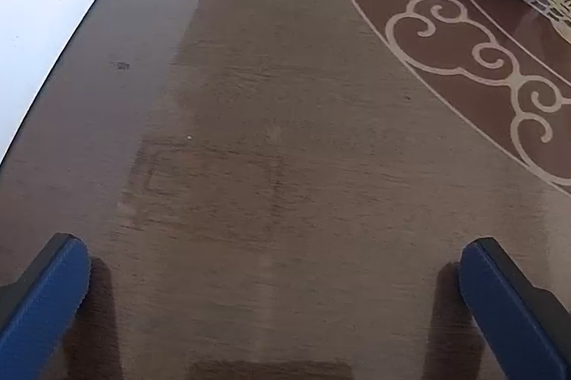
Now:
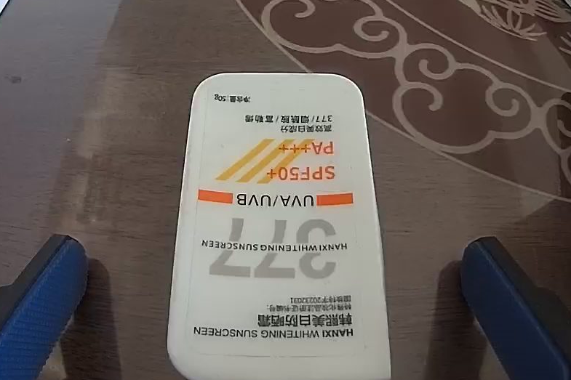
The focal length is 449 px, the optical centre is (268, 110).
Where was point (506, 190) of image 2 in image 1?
out of view
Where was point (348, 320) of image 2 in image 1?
moved
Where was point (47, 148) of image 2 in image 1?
[163, 145]
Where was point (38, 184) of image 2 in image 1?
[153, 183]
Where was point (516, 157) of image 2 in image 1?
out of view
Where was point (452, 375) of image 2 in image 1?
on the gripper
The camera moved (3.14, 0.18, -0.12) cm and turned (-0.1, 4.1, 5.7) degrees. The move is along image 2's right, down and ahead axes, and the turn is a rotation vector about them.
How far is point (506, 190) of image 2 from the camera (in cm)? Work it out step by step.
Match in image 1: out of view, so can't triangulate
Depth ≈ 12.2 cm
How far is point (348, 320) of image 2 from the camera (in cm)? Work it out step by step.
Match in image 1: it moved, so can't triangulate
Depth ≈ 8.5 cm
